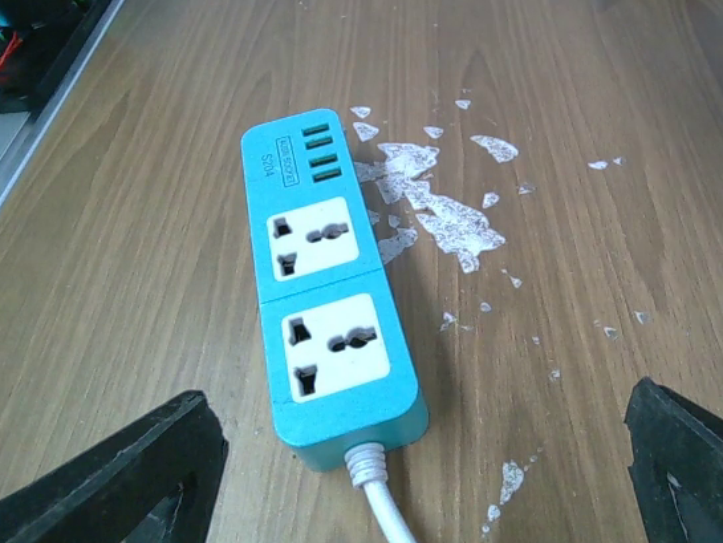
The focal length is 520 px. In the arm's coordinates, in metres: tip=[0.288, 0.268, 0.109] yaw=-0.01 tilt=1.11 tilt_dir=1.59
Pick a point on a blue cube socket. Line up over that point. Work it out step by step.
Blue cube socket: pixel (345, 390)
Going straight down, the gripper lands at: (445, 514)
Error right in the picture ≈ -0.030 m
Error up in the picture ≈ 0.033 m
Picture right, in the arm's axes = (cos(yaw), sin(yaw)) = (cos(-0.01), sin(-0.01)) = (1.000, -0.010)
Picture up, in the arm's axes = (-sin(yaw), cos(yaw)) = (0.010, 1.000)
Move = error right · picture right + error up · picture up = -0.030 · (1.000, -0.010) + 0.033 · (0.010, 1.000) = (-0.030, 0.033) m
Target = tip + move = (0.288, 0.268) + (-0.030, 0.033) = (0.258, 0.301) m
Distance to move = √((-0.030)² + 0.033²) = 0.045 m
Already lined up (within 0.02 m)? 0.045 ≥ 0.02, so no
